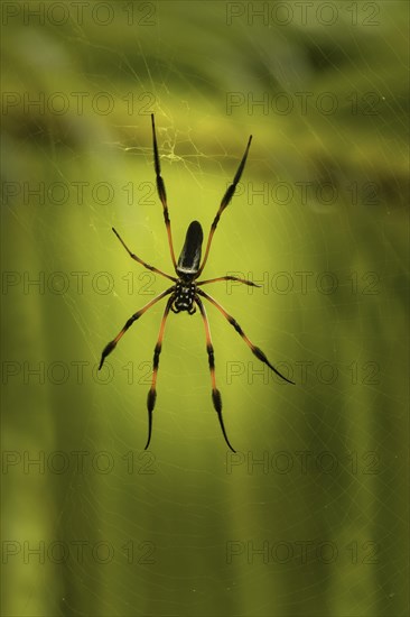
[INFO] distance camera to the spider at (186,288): 0.37 m
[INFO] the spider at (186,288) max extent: 0.12 m
